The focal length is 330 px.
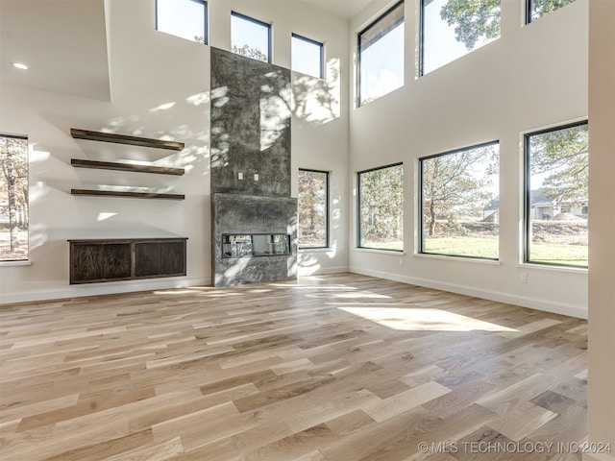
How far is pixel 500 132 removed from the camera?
4.28 metres

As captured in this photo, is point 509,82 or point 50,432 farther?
point 509,82

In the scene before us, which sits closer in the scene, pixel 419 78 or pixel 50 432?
pixel 50 432

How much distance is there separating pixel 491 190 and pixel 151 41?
5514 mm

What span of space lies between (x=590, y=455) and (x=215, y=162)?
215 inches

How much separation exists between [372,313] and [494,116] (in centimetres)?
310

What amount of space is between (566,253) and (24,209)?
6797 millimetres

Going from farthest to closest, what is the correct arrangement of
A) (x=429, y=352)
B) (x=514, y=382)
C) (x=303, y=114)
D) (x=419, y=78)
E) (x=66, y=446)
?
(x=303, y=114), (x=419, y=78), (x=429, y=352), (x=514, y=382), (x=66, y=446)

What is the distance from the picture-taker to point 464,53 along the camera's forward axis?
4.80 m

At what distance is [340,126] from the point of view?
6.89m

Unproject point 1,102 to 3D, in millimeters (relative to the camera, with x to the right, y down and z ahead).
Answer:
(-3906, -1637, 4152)

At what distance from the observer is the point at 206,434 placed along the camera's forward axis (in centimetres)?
155

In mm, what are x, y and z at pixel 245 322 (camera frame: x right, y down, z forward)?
(-639, 946, 3355)

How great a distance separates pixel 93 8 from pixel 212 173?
120 inches

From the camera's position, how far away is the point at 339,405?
181 cm

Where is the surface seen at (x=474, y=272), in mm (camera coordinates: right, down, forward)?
(2352, 590, 4590)

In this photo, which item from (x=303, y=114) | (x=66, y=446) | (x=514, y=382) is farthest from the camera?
(x=303, y=114)

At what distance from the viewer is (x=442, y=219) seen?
16.9ft

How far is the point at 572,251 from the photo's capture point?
3672 millimetres

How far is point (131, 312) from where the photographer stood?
3.75m

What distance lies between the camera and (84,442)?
151 cm

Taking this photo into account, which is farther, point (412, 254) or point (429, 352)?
point (412, 254)

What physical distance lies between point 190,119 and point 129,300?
118 inches
